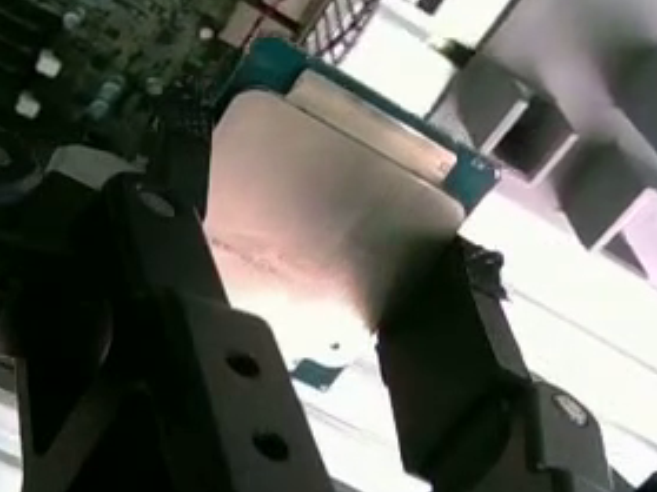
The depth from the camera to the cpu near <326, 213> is 5.7 inches.
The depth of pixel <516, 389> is 4.9 inches.
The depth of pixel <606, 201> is 16.4 inches.
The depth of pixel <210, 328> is 3.4 inches.
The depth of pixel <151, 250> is 3.9 inches.
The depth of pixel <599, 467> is 4.4 inches.
